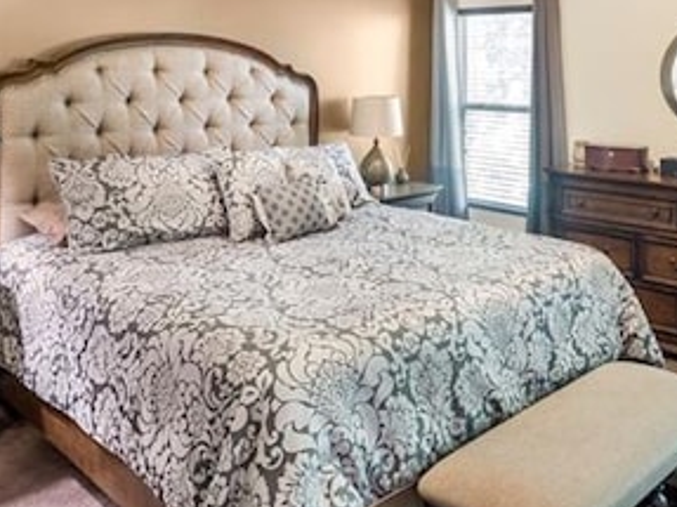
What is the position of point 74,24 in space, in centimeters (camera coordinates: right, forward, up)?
(-124, 352, 109)

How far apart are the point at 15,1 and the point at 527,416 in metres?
2.78

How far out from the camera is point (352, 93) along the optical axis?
185 inches

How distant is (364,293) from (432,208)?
2.60 metres

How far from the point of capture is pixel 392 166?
4849 mm

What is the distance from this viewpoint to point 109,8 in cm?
362

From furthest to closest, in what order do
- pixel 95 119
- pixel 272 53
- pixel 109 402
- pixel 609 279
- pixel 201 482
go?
1. pixel 272 53
2. pixel 95 119
3. pixel 609 279
4. pixel 109 402
5. pixel 201 482

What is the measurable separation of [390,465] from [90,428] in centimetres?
103

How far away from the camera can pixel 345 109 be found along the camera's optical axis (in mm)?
4663

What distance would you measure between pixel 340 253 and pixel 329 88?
1.92 m

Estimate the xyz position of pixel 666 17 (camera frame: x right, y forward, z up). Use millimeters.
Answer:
(1837, 4005, 1321)

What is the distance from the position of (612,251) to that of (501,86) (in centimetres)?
148

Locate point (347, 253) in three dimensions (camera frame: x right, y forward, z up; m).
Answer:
(0.04, 2.94, 0.01)

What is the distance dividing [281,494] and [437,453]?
1.75ft

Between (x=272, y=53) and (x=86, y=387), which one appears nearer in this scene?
(x=86, y=387)

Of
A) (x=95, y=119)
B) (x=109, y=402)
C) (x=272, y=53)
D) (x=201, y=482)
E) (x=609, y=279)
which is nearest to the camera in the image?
(x=201, y=482)

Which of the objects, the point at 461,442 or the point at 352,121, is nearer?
the point at 461,442

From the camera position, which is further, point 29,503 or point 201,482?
point 29,503

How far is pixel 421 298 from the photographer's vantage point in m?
2.34

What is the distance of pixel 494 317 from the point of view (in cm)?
237

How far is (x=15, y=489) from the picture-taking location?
2.85 metres

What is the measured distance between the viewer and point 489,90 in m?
4.98

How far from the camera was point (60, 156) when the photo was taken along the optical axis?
11.5 ft
